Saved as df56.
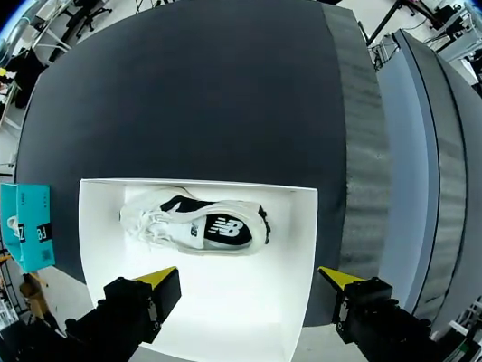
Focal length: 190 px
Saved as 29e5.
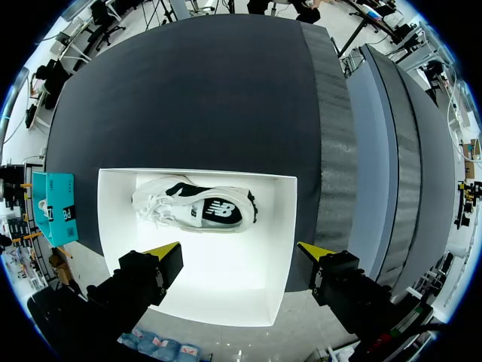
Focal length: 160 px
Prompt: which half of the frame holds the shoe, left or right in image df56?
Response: left

